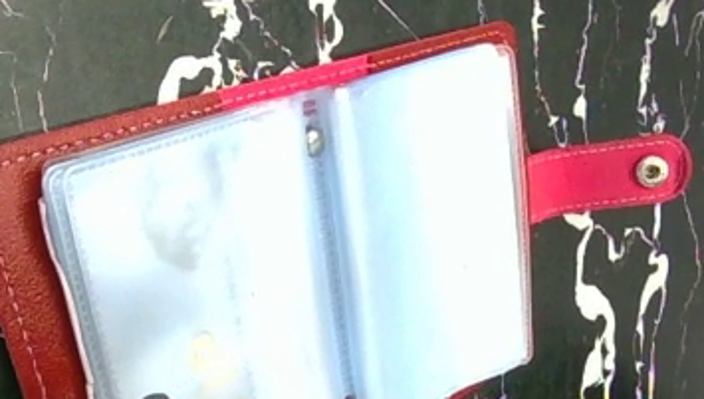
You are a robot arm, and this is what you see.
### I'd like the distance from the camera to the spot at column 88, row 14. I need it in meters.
Depth: 0.167 meters.

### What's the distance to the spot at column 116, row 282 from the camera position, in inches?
Looks like 6.5 inches.

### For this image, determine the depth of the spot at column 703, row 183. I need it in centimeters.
That's 35.5 centimeters.

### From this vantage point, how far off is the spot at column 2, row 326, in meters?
I'd estimate 0.158 meters.

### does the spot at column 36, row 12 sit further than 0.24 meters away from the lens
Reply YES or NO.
NO

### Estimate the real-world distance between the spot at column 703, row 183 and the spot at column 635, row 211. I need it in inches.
That's roughly 2.1 inches.

